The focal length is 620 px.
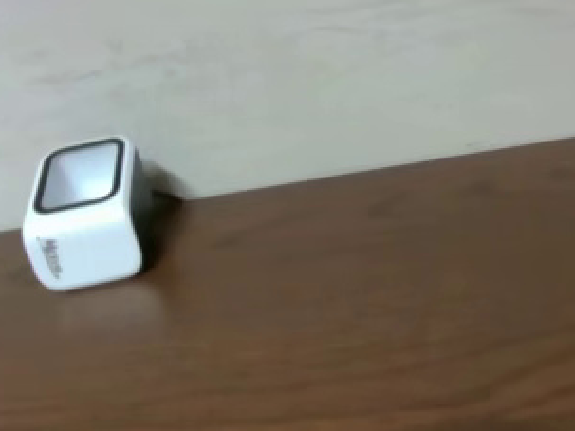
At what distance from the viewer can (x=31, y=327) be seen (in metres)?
0.50

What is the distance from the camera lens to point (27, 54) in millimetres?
605

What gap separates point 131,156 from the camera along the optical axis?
1.838 ft

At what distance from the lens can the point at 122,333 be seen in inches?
18.11

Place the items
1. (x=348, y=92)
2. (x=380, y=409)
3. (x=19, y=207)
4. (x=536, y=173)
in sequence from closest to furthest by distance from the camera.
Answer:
(x=380, y=409) → (x=536, y=173) → (x=348, y=92) → (x=19, y=207)

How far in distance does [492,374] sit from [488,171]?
27.4 centimetres

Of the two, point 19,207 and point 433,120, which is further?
point 19,207

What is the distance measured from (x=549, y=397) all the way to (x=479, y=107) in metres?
0.35

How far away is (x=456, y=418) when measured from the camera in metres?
0.31

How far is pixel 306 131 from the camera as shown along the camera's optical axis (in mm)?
616

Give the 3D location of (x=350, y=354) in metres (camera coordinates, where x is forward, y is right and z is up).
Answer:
(0.377, 0.040, -0.086)

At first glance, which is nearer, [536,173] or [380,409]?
[380,409]

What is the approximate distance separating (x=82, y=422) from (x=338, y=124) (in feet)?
1.18

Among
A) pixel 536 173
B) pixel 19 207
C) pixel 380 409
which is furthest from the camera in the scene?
pixel 19 207

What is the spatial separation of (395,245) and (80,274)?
0.26 meters

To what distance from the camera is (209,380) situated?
1.272 feet

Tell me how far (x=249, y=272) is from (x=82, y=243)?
0.14 metres

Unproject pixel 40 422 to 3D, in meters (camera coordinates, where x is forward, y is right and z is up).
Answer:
(0.390, -0.150, -0.128)

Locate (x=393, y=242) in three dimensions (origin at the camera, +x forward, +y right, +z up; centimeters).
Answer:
(48.8, 8.6, -2.1)

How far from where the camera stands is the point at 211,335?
1.412 ft

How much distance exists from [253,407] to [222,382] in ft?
0.11

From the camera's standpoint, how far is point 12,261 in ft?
2.03
